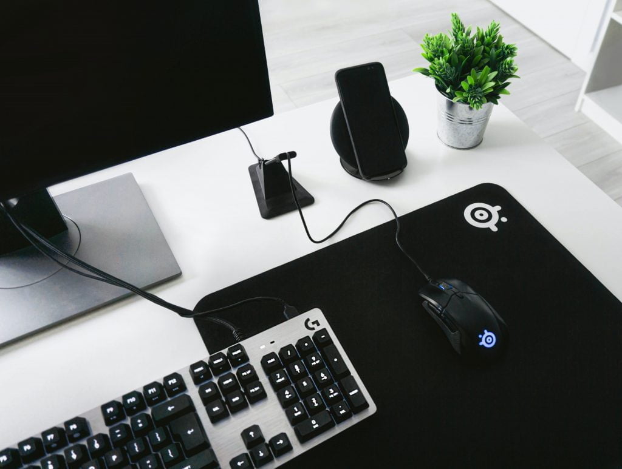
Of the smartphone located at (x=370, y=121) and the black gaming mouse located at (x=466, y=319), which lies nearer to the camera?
black gaming mouse
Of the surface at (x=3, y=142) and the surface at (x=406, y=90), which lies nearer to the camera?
surface at (x=3, y=142)
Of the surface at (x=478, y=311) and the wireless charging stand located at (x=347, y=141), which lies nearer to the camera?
surface at (x=478, y=311)
